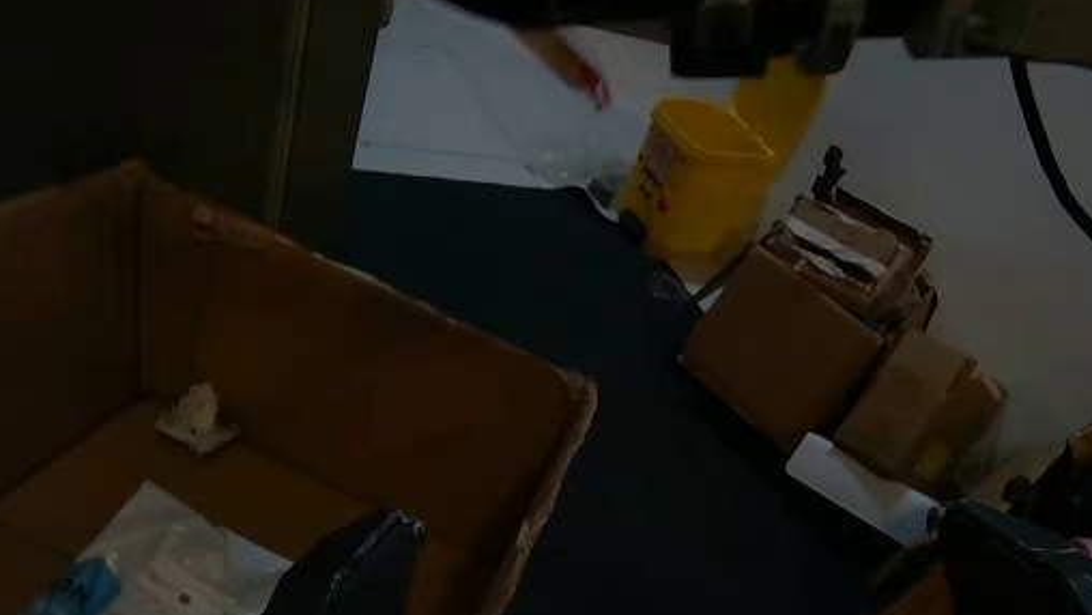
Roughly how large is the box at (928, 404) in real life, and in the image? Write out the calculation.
True size ≈ 19.8 cm
Endpoints: (883, 471), (964, 354)
Size in the image = √((964 − 883)² + (471 − 354)²) = 142 px
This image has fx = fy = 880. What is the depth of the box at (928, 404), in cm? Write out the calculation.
Depth = focal length × true size ÷ size in the image = 880 × 19.8 ÷ 142 = 122.7 cm
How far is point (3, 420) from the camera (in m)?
0.479
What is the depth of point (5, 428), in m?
0.483
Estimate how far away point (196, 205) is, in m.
0.510
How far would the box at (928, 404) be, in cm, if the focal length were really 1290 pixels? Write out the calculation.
Depth = focal length × true size ÷ size in the image = 1290 × 19.8 ÷ 142 = 179.9 cm
